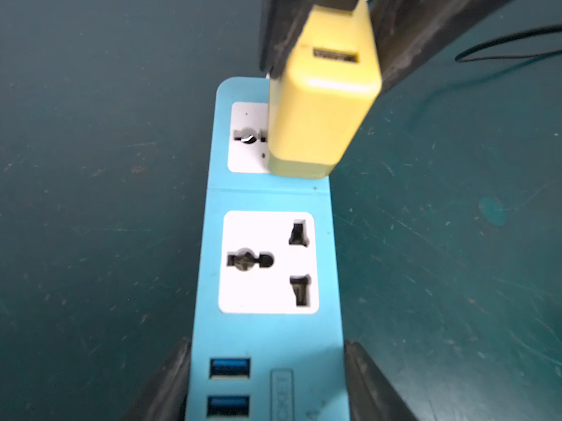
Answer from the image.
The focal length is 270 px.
The distance from the fingertips to the yellow adapter is 3 in.
